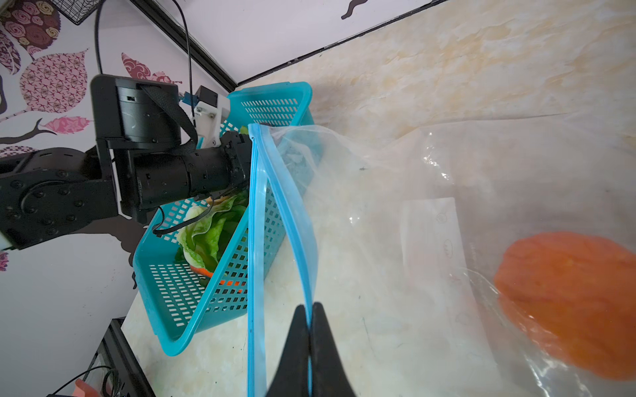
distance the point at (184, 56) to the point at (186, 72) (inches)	1.7
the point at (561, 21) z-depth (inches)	9.8
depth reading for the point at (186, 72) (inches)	27.1
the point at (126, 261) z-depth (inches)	23.7
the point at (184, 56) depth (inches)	26.9
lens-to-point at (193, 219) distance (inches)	11.6
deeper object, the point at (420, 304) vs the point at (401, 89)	point at (401, 89)
